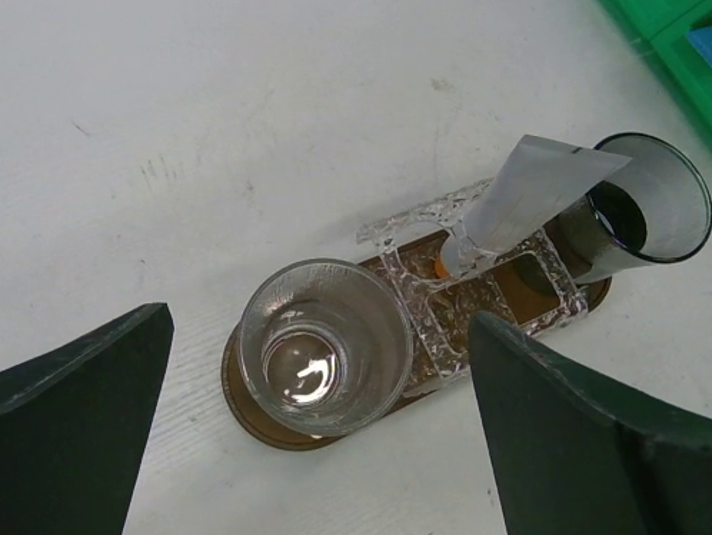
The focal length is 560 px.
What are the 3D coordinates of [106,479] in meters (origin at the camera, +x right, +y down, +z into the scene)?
(-0.050, 0.042, 0.110)

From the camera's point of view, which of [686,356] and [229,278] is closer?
[229,278]

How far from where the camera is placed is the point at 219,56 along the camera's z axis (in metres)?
0.452

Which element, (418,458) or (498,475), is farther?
(418,458)

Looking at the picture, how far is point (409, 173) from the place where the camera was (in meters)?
0.456

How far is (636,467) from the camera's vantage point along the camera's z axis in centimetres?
6.6

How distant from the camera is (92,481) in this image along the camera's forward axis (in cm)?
10.4

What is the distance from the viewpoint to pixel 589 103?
517 mm

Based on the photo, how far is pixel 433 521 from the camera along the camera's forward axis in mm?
378

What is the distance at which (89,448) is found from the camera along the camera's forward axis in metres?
0.103

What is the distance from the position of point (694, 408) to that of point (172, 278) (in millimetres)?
408

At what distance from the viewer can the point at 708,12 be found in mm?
491

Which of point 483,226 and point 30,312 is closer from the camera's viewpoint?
point 483,226

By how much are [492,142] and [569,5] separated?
191 millimetres

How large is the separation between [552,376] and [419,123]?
15.78 inches

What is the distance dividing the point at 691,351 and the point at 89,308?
45.9 cm

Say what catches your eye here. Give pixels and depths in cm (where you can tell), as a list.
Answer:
- tray (552, 296)
- clear holder (432, 315)
- clear cup (318, 364)
- dark cup (646, 200): 37.0 cm
- toothpaste (532, 185): 27.0 cm

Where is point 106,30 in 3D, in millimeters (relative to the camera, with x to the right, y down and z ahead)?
(-201, -190, 438)
